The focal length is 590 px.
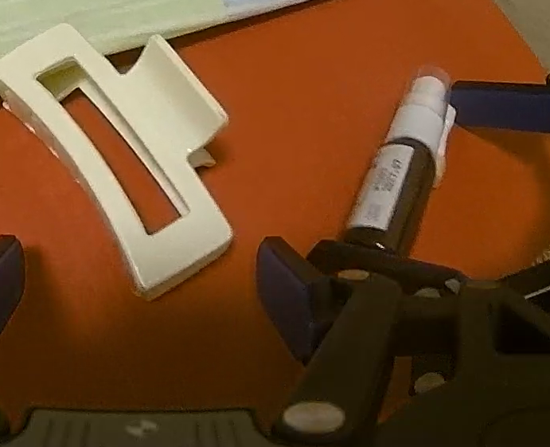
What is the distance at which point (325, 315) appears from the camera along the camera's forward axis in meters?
0.111

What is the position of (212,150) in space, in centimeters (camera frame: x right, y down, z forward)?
(-2.2, -2.5, 20.4)

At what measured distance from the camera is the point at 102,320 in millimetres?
173

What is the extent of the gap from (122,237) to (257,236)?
55mm

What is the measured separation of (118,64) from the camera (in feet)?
0.663

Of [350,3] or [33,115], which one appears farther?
[350,3]

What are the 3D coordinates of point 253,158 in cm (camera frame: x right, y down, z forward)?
(-0.8, -2.3, 20.8)

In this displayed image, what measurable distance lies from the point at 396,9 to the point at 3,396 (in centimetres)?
22.5

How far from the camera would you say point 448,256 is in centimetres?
22.1

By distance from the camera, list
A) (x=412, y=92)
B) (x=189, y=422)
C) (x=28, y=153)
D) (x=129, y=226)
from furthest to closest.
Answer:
1. (x=412, y=92)
2. (x=28, y=153)
3. (x=129, y=226)
4. (x=189, y=422)

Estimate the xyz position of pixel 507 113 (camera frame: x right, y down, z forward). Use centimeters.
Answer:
(9.3, -3.8, 21.9)

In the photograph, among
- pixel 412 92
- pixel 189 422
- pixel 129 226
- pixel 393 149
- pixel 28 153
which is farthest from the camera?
pixel 412 92

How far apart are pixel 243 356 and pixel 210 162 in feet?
0.211

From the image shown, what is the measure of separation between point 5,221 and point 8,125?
0.113ft

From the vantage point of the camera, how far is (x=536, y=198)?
0.247 meters

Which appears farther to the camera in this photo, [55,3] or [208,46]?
[208,46]

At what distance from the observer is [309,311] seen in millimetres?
113

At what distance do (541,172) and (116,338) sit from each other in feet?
0.639

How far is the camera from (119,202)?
0.159 m

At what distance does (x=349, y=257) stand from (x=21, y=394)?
4.18 inches

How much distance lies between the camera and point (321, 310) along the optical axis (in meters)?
0.112

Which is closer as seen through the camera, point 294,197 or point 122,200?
point 122,200

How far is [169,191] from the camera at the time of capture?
6.90 inches
